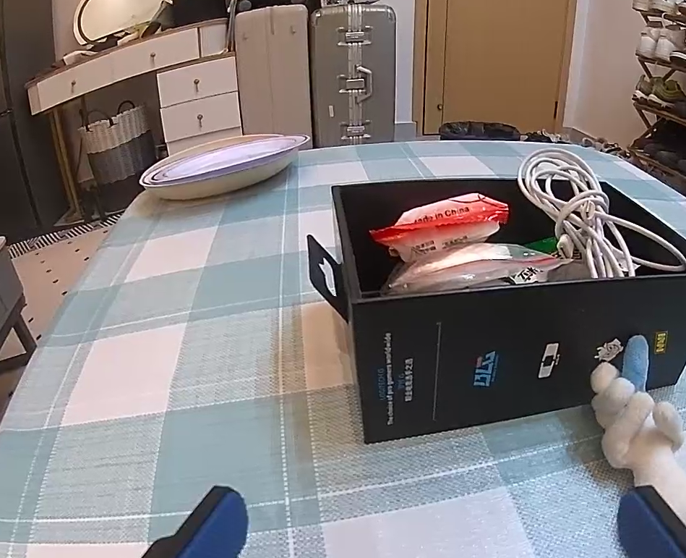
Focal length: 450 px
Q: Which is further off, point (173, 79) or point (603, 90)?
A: It's point (603, 90).
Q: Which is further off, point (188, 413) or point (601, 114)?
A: It's point (601, 114).
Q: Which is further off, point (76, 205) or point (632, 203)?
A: It's point (76, 205).
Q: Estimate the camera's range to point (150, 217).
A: It's 1.5 ft away.
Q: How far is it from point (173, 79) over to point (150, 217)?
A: Roughly 5.1 ft.
